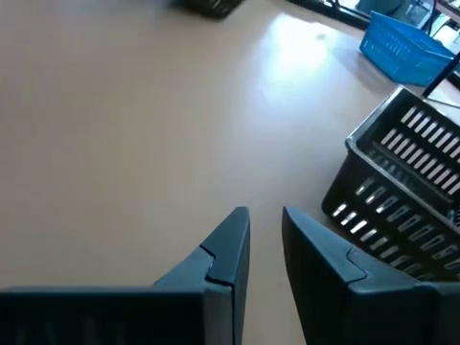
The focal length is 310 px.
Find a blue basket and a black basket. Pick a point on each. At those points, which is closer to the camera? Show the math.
Blue basket: pixel (410, 57), depth ≈ 43.3 cm
Black basket: pixel (435, 166), depth ≈ 25.8 cm
Comparison: 25.8 < 43.3
Closer: black basket
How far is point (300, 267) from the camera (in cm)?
8.7
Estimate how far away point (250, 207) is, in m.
0.17
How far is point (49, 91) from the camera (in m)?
0.17
